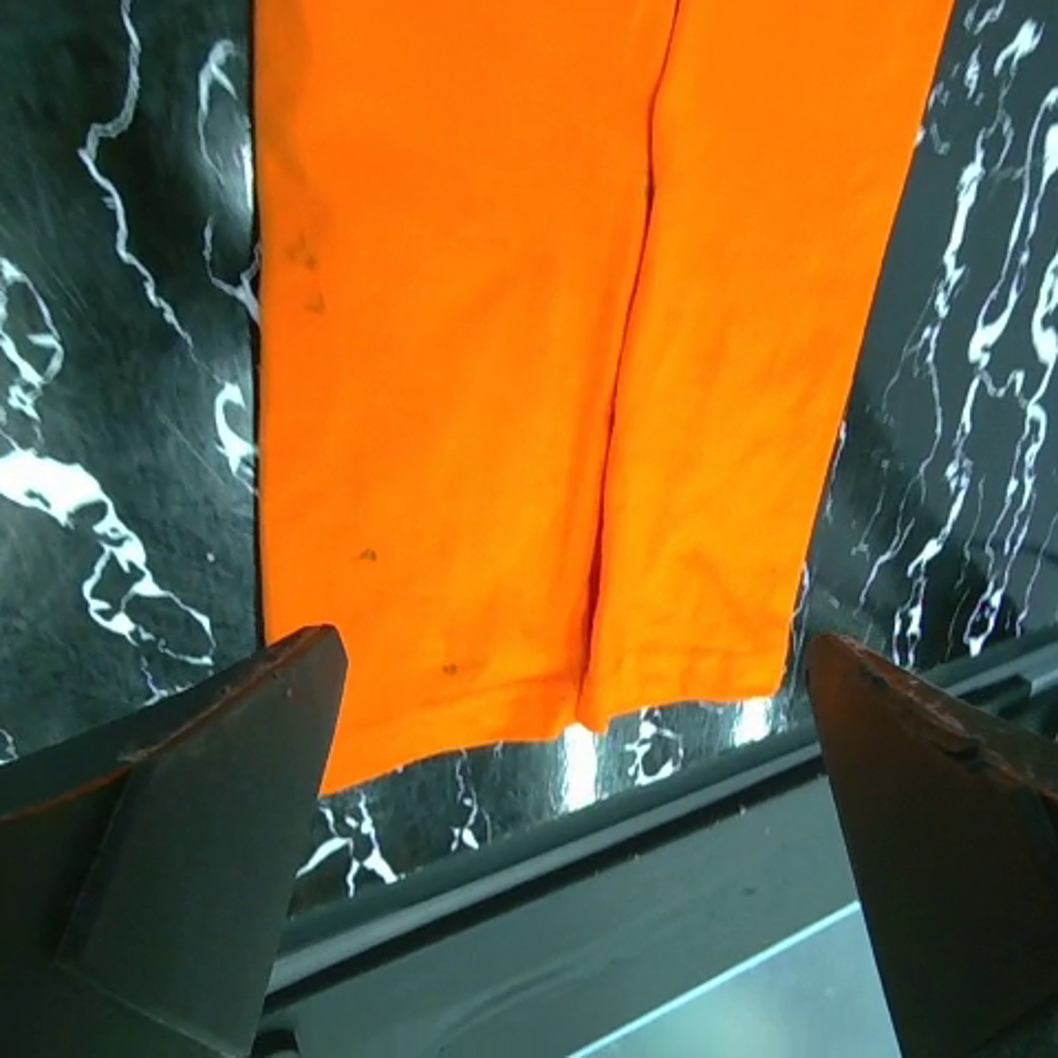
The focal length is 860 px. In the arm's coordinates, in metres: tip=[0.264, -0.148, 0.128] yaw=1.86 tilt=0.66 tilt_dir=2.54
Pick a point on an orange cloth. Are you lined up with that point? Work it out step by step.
Orange cloth: at (554, 391)
Going straight down, the gripper lands at: (364, 443)
Offset right in the image: about 0.059 m
Offset up in the image: about 0.006 m
Image right, in the arm's axes = (cos(yaw), sin(yaw)) = (cos(1.86), sin(1.86)) = (-0.285, 0.958)
Image up, in the arm's axes = (-sin(yaw), cos(yaw)) = (-0.958, -0.285)
Move = offset right * image right + offset up * image up = 0.059 * (-0.285, 0.958) + 0.006 * (-0.958, -0.285) = (-0.023, 0.055) m
Target = tip + move = (0.264, -0.148) + (-0.023, 0.055) = (0.241, -0.093) m
Distance to move = sqrt((-0.023)^2 + 0.055^2) = 0.060 m
Lined up (within 0.02 m)? 0.060 >= 0.02, so no
